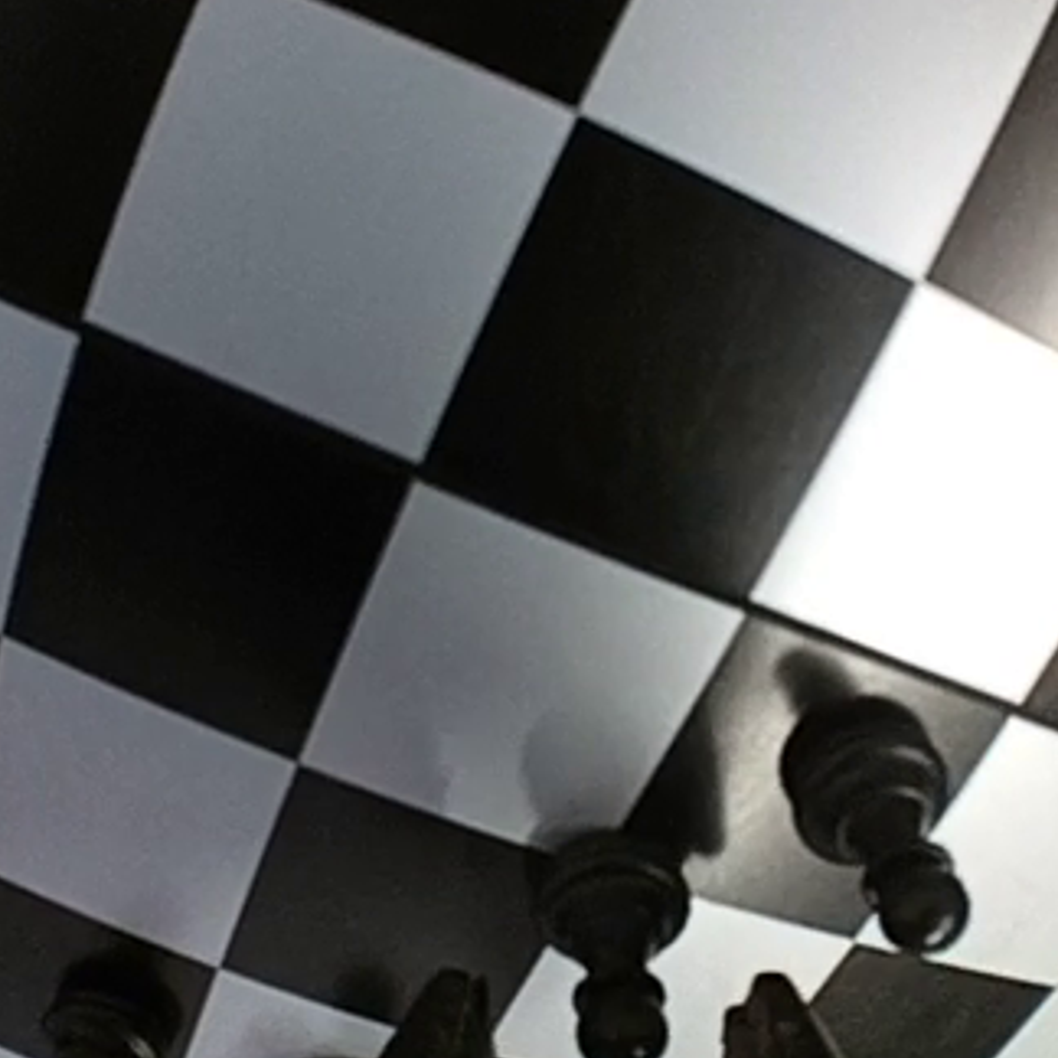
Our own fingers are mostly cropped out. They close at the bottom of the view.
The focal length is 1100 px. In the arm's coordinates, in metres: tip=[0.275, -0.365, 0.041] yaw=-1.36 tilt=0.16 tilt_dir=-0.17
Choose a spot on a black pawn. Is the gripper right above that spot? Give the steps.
Black pawn: at (615, 896)
Going straight down, the gripper lands at: (609, 1025)
Error right in the image: about 0.001 m
Error up in the image: about 0.009 m
Image right, in the arm's axes = (cos(yaw), sin(yaw)) = (cos(-1.36), sin(-1.36)) = (0.209, -0.978)
Image up, in the arm's axes = (-sin(yaw), cos(yaw)) = (0.978, 0.209)
Move = error right * image right + error up * image up = 0.001 * (0.209, -0.978) + 0.009 * (0.978, 0.209) = (0.009, 0.001) m
Target = tip + move = (0.275, -0.365) + (0.009, 0.001) = (0.284, -0.364) m
Length of the move = sqrt(0.009^2 + 0.001^2) = 0.009 m
Lined up (within 0.02 m)? 0.009 < 0.02, so yes
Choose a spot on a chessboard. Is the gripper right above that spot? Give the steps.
Chessboard: at (478, 207)
Going straight down, the gripper lands at: (609, 1025)
Error right in the image: about -0.010 m
Error up in the image: about 0.072 m
Image right, in the arm's axes = (cos(yaw), sin(yaw)) = (cos(-1.36), sin(-1.36)) = (0.209, -0.978)
Image up, in the arm's axes = (-sin(yaw), cos(yaw)) = (0.978, 0.209)
Move = error right * image right + error up * image up = -0.010 * (0.209, -0.978) + 0.072 * (0.978, 0.209) = (0.068, 0.025) m
Target = tip + move = (0.275, -0.365) + (0.068, 0.025) = (0.343, -0.340) m
Length of the move = sqrt(0.068^2 + 0.025^2) = 0.072 m
Lined up (within 0.02 m)? 0.072 >= 0.02, so no
